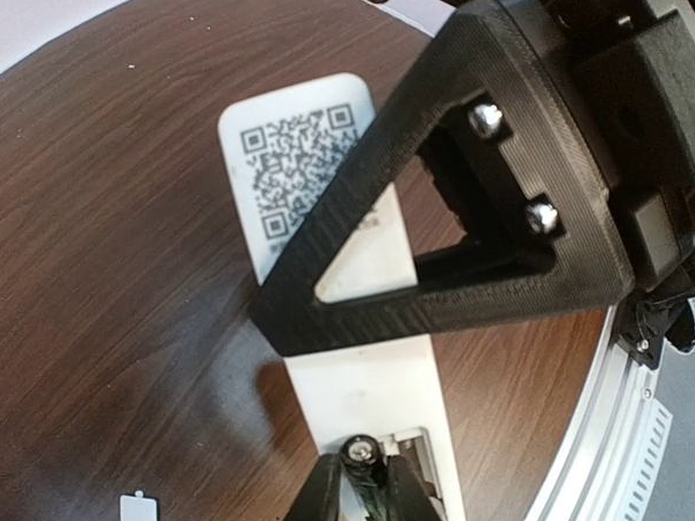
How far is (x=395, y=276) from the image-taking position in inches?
3.36

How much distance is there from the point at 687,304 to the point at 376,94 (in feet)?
1.431

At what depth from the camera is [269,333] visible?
85 millimetres

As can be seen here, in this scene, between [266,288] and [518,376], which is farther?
[518,376]

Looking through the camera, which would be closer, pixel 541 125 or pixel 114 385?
pixel 541 125

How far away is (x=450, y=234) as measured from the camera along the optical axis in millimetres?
315

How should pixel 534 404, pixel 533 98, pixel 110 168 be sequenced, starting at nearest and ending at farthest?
pixel 533 98 → pixel 534 404 → pixel 110 168

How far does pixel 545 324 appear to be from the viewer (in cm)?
29.6

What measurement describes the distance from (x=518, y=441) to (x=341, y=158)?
0.258 metres

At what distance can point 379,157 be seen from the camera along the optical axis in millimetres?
73

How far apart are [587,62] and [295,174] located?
0.063 meters

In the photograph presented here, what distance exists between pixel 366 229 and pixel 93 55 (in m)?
0.461

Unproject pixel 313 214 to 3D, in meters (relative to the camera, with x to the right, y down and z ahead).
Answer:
(-0.007, -0.009, 0.077)

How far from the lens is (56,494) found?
0.172 m

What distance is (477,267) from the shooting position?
8.9 cm

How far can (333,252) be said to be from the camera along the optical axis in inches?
3.08

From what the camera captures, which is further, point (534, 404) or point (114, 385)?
point (534, 404)

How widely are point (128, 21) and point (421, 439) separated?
547mm

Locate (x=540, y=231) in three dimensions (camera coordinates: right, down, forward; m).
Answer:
(0.037, -0.006, 0.069)

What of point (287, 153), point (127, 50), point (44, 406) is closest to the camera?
point (287, 153)

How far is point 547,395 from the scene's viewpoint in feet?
0.879

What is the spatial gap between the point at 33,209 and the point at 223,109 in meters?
0.194

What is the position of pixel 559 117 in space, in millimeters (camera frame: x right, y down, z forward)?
(38, -26, 61)
